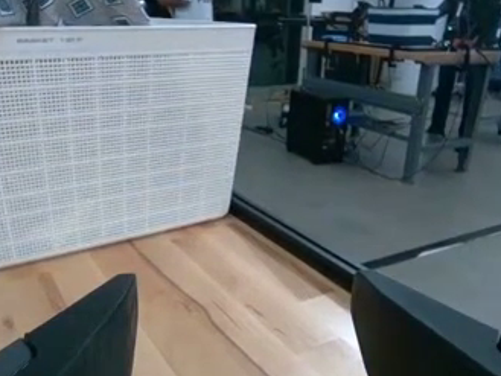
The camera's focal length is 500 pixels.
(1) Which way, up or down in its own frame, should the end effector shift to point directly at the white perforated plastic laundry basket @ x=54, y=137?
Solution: It's down in the gripper's frame.
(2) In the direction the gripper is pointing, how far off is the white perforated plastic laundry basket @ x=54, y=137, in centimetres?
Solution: 34.5 centimetres from the fingertips.
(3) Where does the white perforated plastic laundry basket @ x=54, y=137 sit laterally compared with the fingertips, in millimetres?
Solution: 151 millimetres left, approximately.
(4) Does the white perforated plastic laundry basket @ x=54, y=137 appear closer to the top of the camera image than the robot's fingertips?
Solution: Yes.
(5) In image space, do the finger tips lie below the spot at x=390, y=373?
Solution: No.
